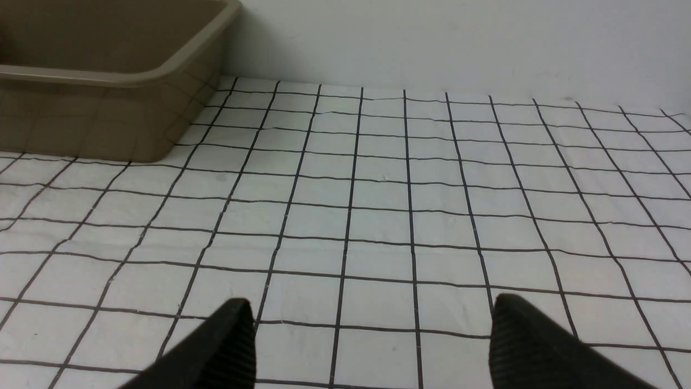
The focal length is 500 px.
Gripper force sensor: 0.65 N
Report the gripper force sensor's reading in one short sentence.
The gripper force sensor reads 0.65 N.

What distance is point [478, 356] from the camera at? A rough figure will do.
0.28 m

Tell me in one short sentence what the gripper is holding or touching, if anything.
The gripper isn't holding anything.

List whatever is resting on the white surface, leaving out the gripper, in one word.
Bin

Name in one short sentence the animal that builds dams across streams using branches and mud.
Beavers build dams from branches and mud.

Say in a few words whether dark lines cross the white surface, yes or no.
Yes, they do.

